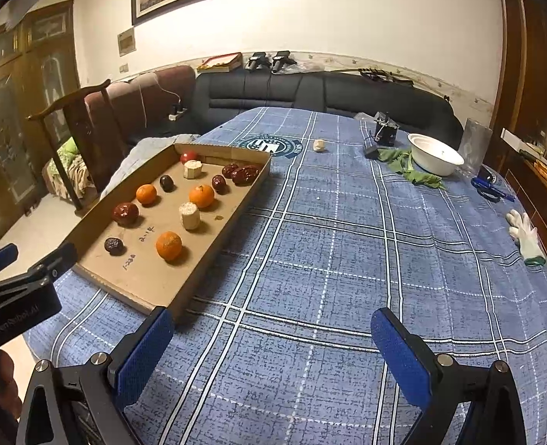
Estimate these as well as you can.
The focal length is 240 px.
Input: The surface at (338, 127) and the surface at (352, 96): how much farther off is the second one? Reply in plain English.
Output: Seen from the camera, the surface at (352, 96) lies further off than the surface at (338, 127) by about 56.6 cm.
Input: Would you say the surface at (225, 88) is behind the surface at (433, 150), depth-wise, from the camera's view? Answer yes or no.
Output: yes
Input: how about the surface at (336, 52), is it farther than 260 cm from the camera
Answer yes or no.
Output: no
